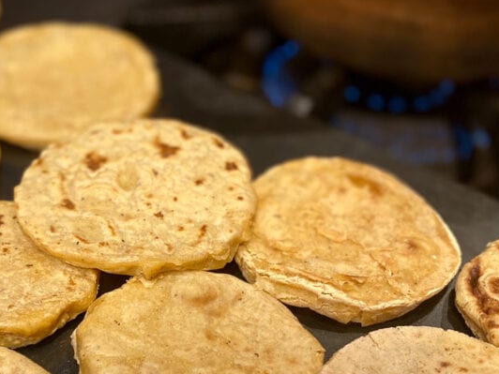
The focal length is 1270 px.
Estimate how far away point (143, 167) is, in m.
0.658
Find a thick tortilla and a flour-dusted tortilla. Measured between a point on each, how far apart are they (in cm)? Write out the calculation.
Thick tortilla: pixel (346, 241), depth ≈ 63.9 cm
Flour-dusted tortilla: pixel (195, 352), depth ≈ 58.8 cm
Difference in the image plane ≈ 9.5 cm
Depth difference = 63.9 - 58.8 = 5.1 cm
Straight-line distance = sqrt(difference in the image plane^2 + depth difference^2) = sqrt(9.5^2 + 5.1^2) = 10.8 cm
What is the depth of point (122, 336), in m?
0.590
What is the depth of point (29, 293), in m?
0.614
